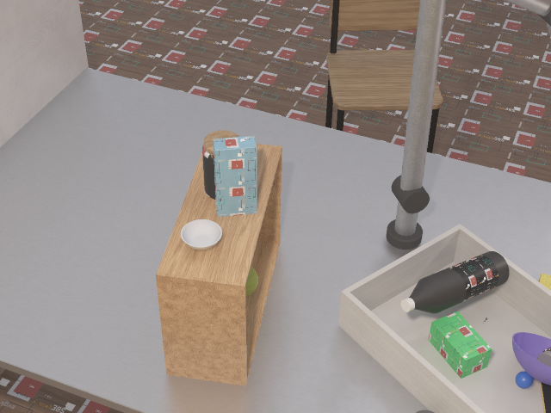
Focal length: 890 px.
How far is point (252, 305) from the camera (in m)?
2.203
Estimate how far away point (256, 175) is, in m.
1.909
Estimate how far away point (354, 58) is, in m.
3.750
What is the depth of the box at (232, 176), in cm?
192.8
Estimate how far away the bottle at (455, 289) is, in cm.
202.1
